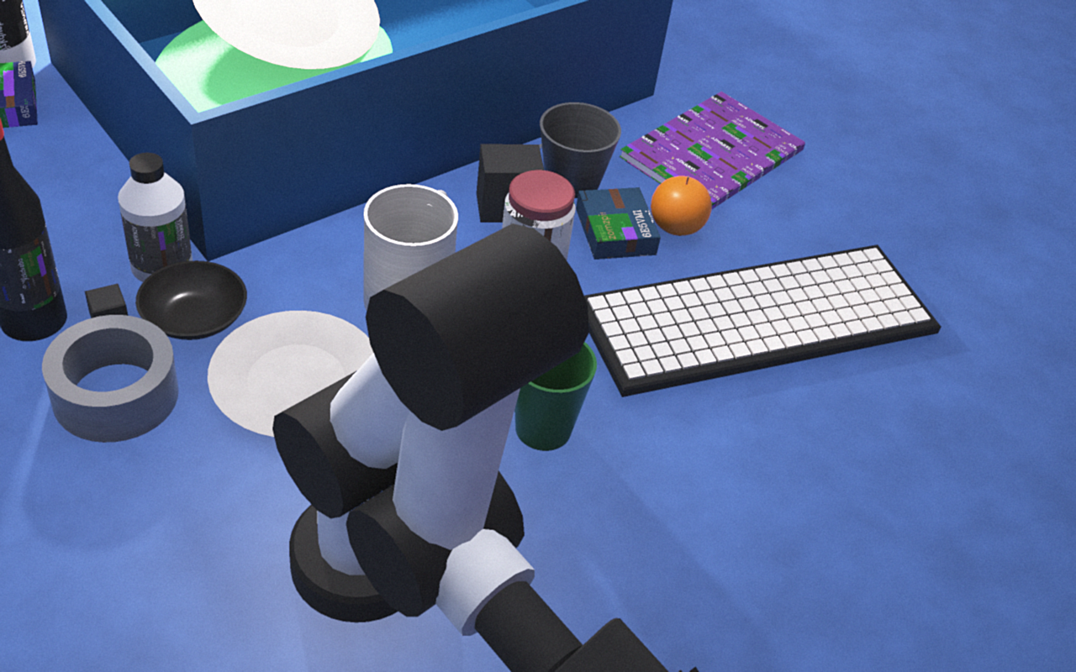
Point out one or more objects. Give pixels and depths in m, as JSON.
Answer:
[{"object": "box", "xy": [501, 174], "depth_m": 1.277}, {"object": "bowl", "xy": [192, 299], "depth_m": 1.193}]

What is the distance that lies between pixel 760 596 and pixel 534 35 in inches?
25.41

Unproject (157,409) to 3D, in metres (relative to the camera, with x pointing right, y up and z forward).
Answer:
(-0.333, -0.064, 1.074)

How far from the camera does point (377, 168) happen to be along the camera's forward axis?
1.303 m

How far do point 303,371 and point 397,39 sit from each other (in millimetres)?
573

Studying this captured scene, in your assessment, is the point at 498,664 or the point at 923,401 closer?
the point at 498,664

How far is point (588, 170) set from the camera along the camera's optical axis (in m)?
1.333

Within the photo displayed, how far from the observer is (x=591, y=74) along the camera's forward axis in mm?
1423

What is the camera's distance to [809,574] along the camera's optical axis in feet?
3.444

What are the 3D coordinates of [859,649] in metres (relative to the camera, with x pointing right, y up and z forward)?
(0.263, -0.257, 1.003)

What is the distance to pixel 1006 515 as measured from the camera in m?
1.117

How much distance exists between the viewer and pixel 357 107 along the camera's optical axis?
1.229 metres

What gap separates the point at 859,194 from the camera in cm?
142.8

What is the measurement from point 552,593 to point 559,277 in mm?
414

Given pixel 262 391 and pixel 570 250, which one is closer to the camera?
pixel 262 391

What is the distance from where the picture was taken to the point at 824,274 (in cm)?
129.7

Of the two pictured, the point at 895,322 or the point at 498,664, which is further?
the point at 895,322

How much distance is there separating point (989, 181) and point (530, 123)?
0.558 m
